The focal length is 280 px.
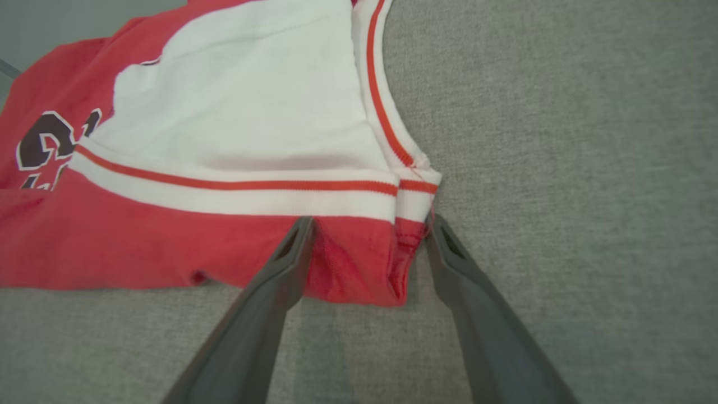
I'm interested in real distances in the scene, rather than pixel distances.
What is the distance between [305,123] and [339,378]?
0.316ft

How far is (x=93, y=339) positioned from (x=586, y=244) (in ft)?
0.623

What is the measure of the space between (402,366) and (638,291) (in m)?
0.067

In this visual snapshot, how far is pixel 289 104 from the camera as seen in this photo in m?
0.127

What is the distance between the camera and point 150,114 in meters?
0.150

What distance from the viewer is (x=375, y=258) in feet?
0.290

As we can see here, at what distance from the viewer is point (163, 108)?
0.149 m

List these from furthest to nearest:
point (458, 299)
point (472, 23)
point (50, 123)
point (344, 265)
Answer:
point (50, 123), point (472, 23), point (344, 265), point (458, 299)

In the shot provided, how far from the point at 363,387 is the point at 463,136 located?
89mm

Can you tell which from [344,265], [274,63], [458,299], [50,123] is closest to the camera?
[458,299]

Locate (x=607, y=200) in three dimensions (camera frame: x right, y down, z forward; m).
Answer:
(0.074, 0.000, 0.080)

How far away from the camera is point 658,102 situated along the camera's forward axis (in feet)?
0.280

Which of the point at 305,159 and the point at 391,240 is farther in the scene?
the point at 305,159

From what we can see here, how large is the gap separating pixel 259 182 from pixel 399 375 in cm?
8.6

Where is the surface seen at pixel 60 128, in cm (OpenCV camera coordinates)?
(-21.2, -5.2, 18.8)

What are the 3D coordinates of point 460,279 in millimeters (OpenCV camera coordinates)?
(27, 21, 73)

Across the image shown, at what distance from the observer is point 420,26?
126 millimetres

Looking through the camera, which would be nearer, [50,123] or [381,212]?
[381,212]

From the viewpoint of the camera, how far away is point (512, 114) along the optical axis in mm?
97

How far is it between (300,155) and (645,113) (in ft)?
0.393

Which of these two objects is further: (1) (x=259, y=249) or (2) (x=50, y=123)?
(2) (x=50, y=123)

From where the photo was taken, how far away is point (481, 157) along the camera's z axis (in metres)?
0.095

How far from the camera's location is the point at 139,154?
13.9cm
